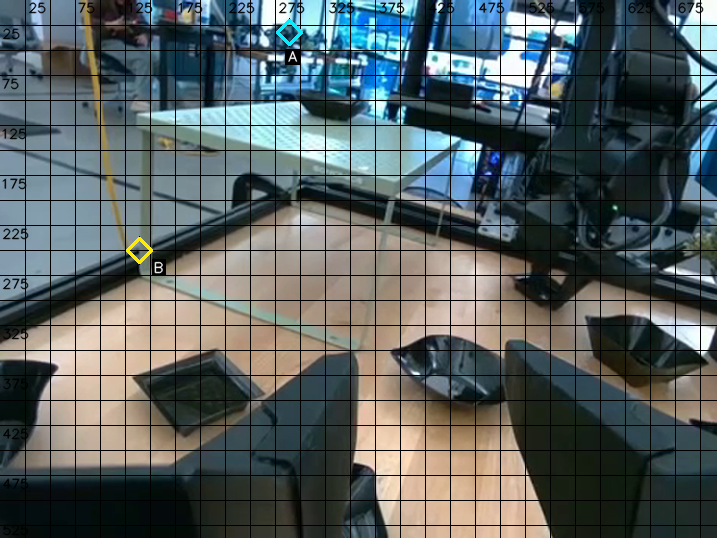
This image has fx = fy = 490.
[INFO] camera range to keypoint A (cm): 441.7
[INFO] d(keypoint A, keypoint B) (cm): 450.5
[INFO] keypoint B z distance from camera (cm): 46.8
